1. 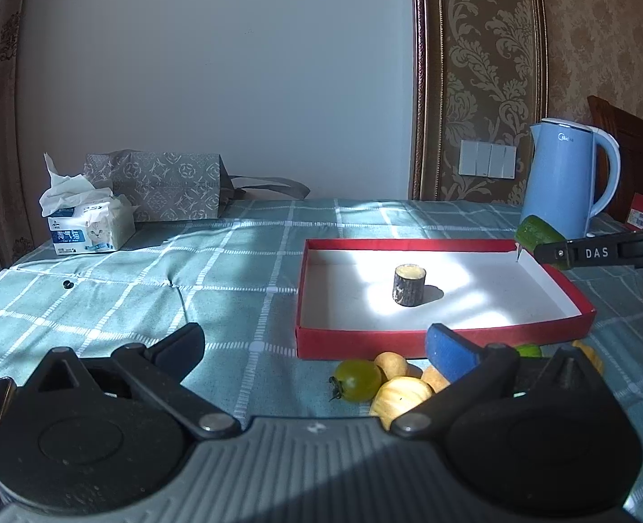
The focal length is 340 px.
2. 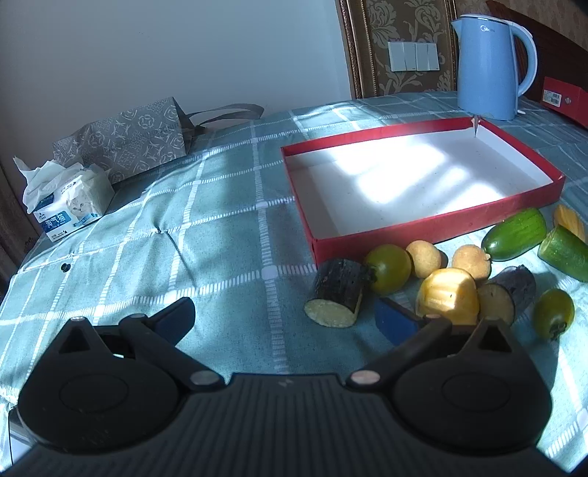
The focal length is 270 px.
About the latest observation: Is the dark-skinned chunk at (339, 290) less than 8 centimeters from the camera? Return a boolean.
False
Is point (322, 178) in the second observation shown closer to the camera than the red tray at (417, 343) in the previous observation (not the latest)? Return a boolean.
False
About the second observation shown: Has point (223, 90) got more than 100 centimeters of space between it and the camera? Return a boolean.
False
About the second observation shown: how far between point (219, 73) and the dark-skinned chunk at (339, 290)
69.5 centimeters.
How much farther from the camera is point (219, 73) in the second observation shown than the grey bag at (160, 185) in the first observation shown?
8.7 centimeters.
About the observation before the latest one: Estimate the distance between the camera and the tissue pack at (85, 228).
42.2 centimeters.
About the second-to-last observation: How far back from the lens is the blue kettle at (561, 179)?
49.0 centimeters.
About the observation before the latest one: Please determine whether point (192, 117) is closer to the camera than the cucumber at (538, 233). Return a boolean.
False
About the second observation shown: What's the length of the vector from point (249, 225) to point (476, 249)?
20.3 centimeters.
